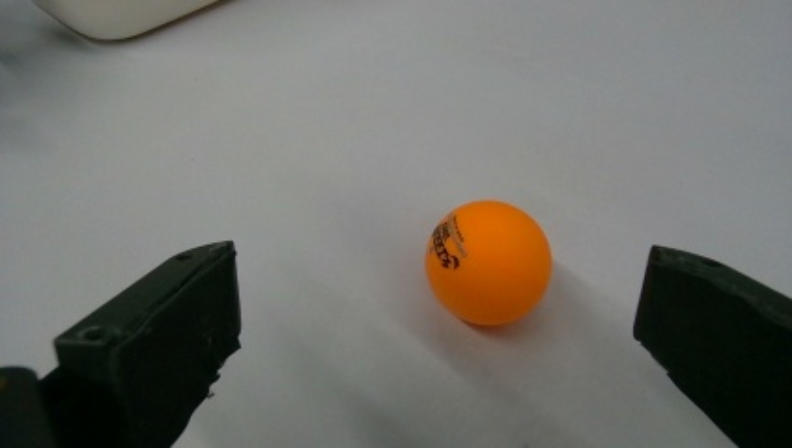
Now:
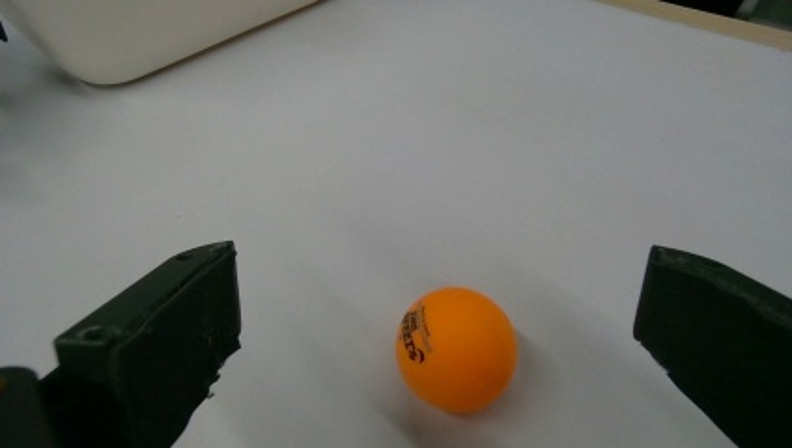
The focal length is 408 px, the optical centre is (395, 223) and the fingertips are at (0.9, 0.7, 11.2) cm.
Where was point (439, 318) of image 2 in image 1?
[472, 225]
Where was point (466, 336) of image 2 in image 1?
[501, 241]
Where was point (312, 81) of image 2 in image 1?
[319, 32]
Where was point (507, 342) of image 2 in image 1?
[543, 250]
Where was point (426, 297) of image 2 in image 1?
[458, 209]
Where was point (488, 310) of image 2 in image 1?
[523, 220]
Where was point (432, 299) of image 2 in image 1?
[464, 210]
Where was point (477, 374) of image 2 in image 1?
[514, 278]
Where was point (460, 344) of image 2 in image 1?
[496, 248]
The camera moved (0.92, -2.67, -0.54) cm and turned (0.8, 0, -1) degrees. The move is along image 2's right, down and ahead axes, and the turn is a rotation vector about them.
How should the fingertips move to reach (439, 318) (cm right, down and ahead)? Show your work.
In image 1: (472, 225)
Lens distortion: small
Without the rotation = (472, 225) rotated by (-0.8, 0, 1) degrees = (472, 232)
Shift in y = 232 - 318 = -86 px
Pixels from centre = 232 - 223 = 9 px
Depth = (focal length * move down - pixels from centre * move ahead) / shift = (408 * (-2.67) - 9 * (-0.54)) / (-86) = (-1089.36 - (-4.86)) / (-86) = -1084.5 / (-86) = 12.6 cm
Right of the camera = (x - centre x) * depth / focal length = (439 - 395) * 12.6 / 408 = 1.4 cm
Down from the camera = (y - centre y) * depth / focal length = (318 - 223) * 12.6 / 408 = 2.9 cm
From the fingertips = (right, down, depth) - fingertips = (1.4, 2.9, 12.6) - (0.9, 0.7, 11.2) = (0.5, 2.2, 1.4) cm
Between the fingers? no
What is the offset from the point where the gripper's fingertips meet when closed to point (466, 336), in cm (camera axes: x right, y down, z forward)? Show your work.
In image 1: (501, 241)
Lens distortion: small
Without the rotation = (501, 241) rotated by (-0.8, 0, 1) degrees = (501, 249)
Shift in y = 249 - 336 = -87 px
Pixels from centre = 249 - 223 = 26 px
Depth = (focal length * move down - pixels from centre * move ahead) / shift = (408 * (-2.67) - 26 * (-0.54)) / (-87) = (-1089.36 - (-14.04)) / (-87) = -1075.32 / (-87) = 12.4 cm
Right of the camera = (x - centre x) * depth / focal length = (466 - 395) * 12.4 / 408 = 2.2 cm
Down from the camera = (y - centre y) * depth / focal length = (336 - 223) * 12.4 / 408 = 3.4 cm
From the fingertips = (right, down, depth) - fingertips = (2.2, 3.4, 12.4) - (0.9, 0.7, 11.2) = (1.3, 2.7, 1.2) cm
Between the fingers? no
